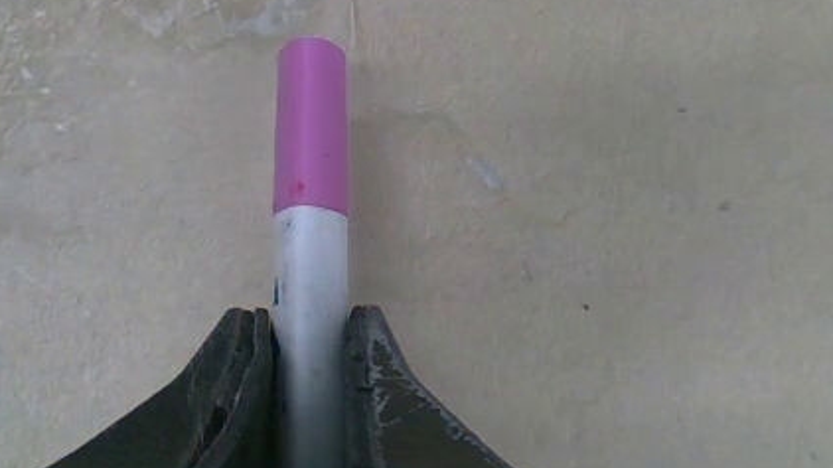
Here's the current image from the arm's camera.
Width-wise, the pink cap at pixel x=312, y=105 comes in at 1.2 centimeters.
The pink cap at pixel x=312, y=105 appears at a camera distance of 14.6 centimeters.
